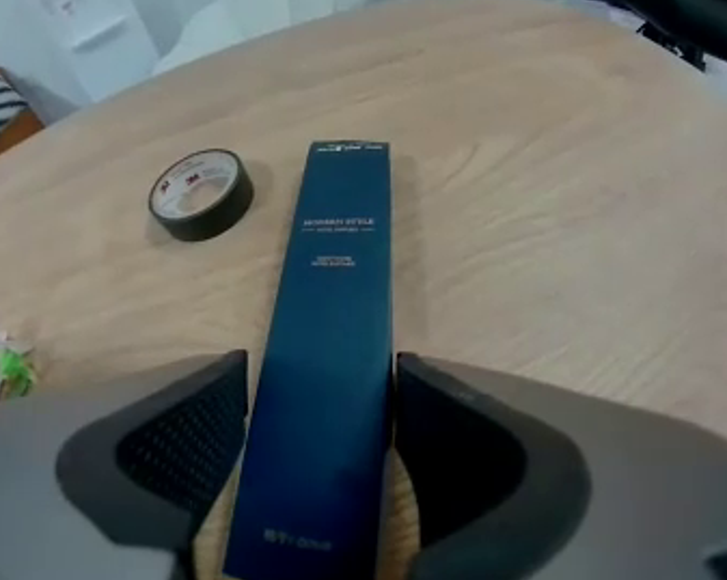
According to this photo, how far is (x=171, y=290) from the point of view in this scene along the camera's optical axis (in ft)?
0.464

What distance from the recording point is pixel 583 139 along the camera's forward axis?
153 millimetres

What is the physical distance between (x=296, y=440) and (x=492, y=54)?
0.273 m

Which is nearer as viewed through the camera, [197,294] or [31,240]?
[197,294]

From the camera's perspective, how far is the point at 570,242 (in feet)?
0.425

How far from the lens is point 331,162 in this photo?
12.2 centimetres

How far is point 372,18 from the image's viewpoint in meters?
0.259

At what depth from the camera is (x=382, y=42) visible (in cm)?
23.0

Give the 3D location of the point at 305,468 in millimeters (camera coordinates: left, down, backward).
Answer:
(15, 51, -90)

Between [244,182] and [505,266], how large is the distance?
0.422ft

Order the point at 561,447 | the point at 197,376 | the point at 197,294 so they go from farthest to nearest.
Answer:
the point at 197,294 > the point at 197,376 > the point at 561,447

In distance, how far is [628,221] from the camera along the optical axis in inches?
5.07

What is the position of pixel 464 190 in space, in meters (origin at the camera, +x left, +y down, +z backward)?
(-0.049, -0.045, -0.148)

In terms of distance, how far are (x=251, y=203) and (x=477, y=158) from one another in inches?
4.79

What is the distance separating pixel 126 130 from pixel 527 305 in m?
0.321

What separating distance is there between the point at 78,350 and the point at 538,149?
0.257 m

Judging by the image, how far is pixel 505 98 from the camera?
6.90 inches

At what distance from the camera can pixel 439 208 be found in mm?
145

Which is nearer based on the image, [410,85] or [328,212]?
[328,212]

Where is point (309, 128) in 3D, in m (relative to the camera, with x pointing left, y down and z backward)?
(0.033, -0.100, -0.183)

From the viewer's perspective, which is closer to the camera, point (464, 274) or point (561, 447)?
point (561, 447)

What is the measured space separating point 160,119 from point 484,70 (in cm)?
26.6

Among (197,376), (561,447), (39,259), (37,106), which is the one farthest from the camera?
(37,106)
